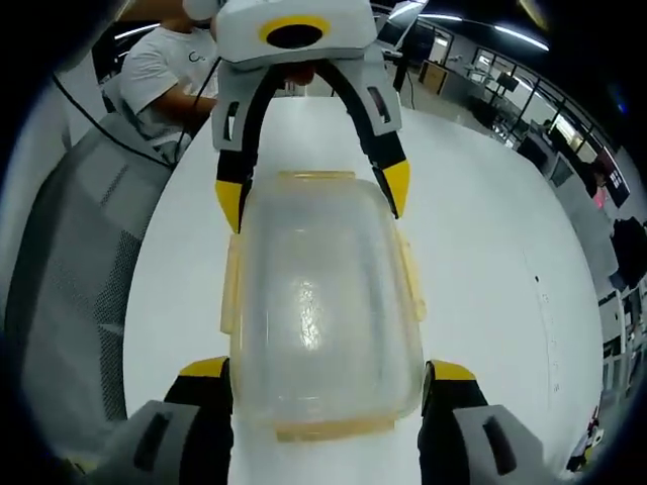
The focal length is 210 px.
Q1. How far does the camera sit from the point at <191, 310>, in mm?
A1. 170 mm

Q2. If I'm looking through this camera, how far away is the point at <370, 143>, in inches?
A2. 4.9 in

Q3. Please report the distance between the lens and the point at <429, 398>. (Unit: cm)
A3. 6.8 cm

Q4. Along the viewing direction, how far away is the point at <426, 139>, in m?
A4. 0.357 m

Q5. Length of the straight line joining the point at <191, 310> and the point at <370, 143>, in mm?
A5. 205 mm

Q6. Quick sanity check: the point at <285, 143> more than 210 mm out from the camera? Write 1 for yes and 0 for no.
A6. 1

